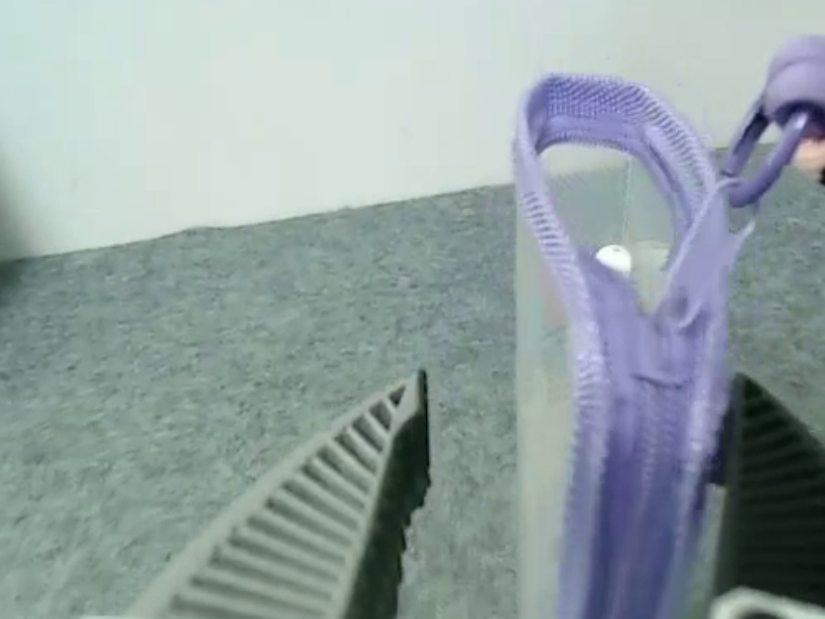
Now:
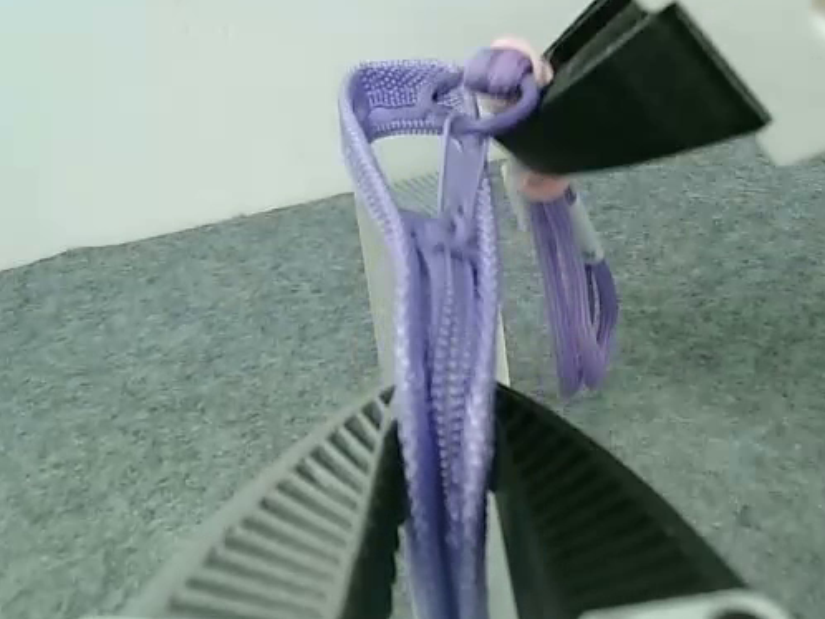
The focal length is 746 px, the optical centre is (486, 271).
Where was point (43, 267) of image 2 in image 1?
[166, 242]
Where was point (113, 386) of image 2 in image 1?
[223, 359]
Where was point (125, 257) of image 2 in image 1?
[239, 239]
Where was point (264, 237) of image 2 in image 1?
[367, 230]
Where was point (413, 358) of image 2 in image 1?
moved
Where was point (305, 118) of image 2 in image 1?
[414, 120]
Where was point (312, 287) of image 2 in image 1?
[410, 282]
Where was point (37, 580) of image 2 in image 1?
[148, 530]
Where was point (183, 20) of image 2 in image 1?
[311, 22]
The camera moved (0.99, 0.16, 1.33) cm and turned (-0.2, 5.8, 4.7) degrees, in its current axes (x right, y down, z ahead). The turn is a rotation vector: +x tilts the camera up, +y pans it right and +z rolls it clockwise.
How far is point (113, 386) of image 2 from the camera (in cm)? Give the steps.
Match in image 1: (223, 359)
Lens distortion: small
With the camera's turn undone = (223, 359) rotated by (0.2, -5.8, -4.7) degrees = (143, 385)
Shift in x = 143 - 113 = 30 px
Pixels from centre = 143 - 486 = -343 px
Depth = (focal length * move right - pixels from centre * move ahead) / shift = (746 * 0.99 - (-343) * 1.33) / 30 = (738.54 - (-456.19)) / 30 = 1194.73 / 30 = 39.8 cm
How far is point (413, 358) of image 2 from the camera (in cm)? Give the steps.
Match in image 1: it moved, so can't triangulate
Estimated depth: about 12.2 cm
